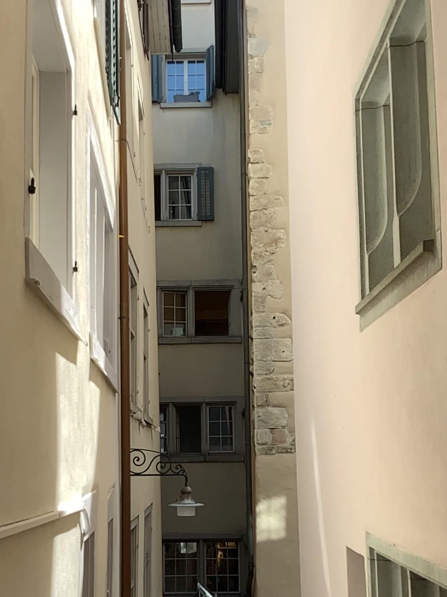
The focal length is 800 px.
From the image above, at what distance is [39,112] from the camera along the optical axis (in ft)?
14.6

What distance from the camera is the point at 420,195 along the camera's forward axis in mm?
3685

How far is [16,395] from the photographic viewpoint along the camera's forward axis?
2.87 metres

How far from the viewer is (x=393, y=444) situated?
12.9 ft

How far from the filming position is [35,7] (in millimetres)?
4337

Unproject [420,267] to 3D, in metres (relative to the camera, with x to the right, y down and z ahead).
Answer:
(0.84, -0.13, 3.49)

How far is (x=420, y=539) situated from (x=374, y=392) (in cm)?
107

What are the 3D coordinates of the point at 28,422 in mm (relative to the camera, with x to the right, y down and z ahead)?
(-752, 476, 3050)

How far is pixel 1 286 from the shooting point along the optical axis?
2652mm

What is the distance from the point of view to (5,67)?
8.96ft

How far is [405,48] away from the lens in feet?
12.9

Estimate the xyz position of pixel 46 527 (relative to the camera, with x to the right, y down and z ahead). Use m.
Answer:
(-0.74, 0.96, 3.30)

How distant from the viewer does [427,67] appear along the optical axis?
10.9 feet
